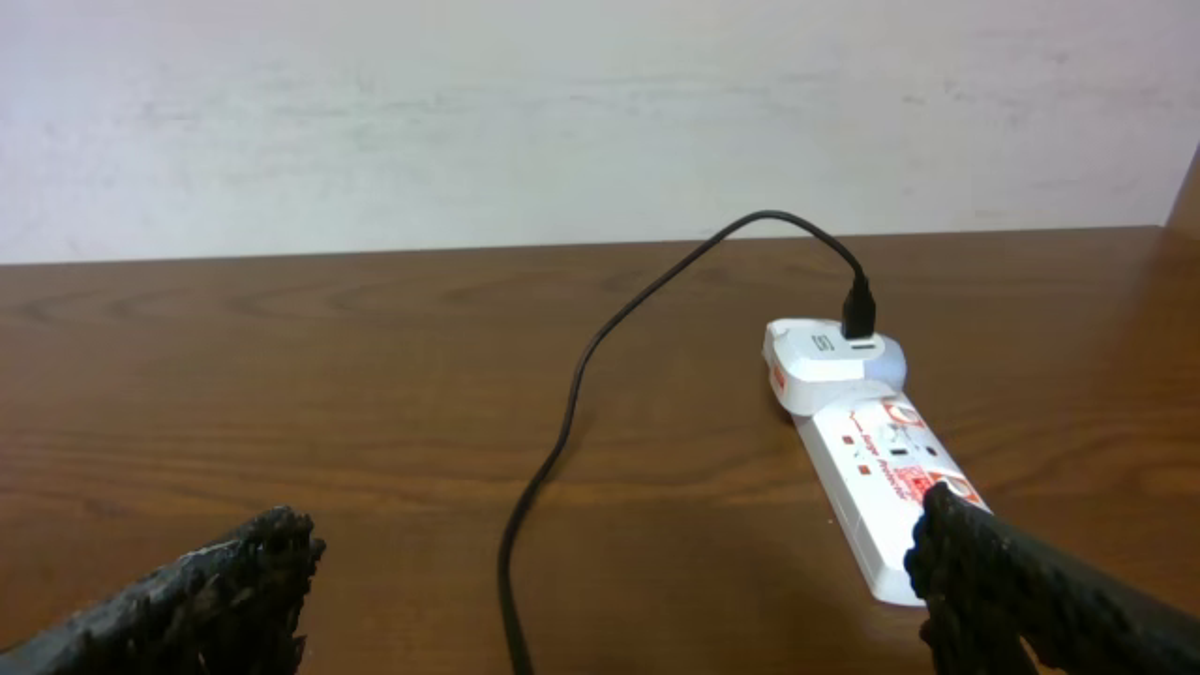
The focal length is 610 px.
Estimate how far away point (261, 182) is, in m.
0.583
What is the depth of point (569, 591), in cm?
27.6
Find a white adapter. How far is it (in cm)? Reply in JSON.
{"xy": [882, 458], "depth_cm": 30.4}
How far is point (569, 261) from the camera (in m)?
0.582
